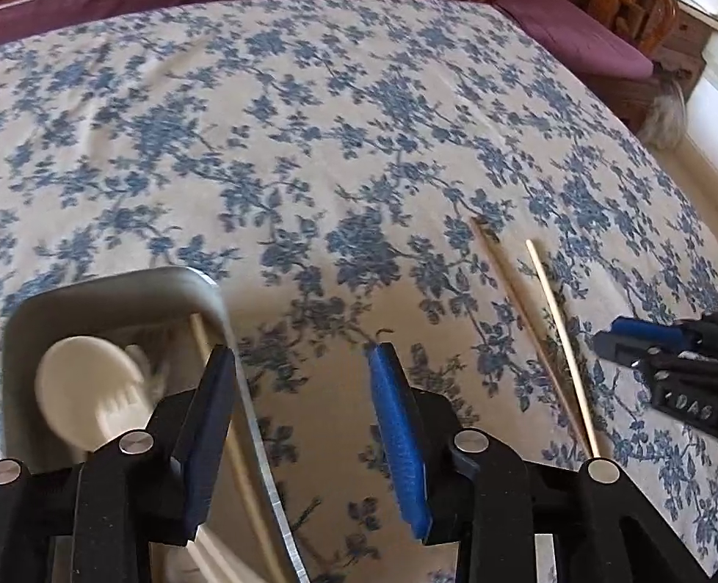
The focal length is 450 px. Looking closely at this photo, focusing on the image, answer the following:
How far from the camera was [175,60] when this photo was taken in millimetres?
407

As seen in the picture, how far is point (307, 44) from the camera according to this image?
18.20 inches

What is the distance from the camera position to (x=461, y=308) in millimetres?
300

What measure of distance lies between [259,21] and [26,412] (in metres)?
0.509

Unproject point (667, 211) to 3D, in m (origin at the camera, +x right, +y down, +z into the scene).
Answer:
(0.348, -0.076, 0.413)

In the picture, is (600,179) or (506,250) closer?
(506,250)

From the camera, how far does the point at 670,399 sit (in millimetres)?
177

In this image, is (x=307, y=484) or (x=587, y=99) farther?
(x=587, y=99)

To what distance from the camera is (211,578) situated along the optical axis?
0.165 meters

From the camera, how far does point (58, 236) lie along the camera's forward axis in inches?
10.70

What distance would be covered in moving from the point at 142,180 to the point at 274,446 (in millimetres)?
222

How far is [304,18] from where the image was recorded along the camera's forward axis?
502 millimetres

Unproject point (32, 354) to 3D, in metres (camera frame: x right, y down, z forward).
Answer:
(-0.175, 0.039, 0.198)

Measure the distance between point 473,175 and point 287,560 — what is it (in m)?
0.326

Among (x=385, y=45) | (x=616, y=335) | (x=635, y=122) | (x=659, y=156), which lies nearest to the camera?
(x=616, y=335)

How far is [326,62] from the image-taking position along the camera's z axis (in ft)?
1.459

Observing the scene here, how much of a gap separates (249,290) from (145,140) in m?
0.179
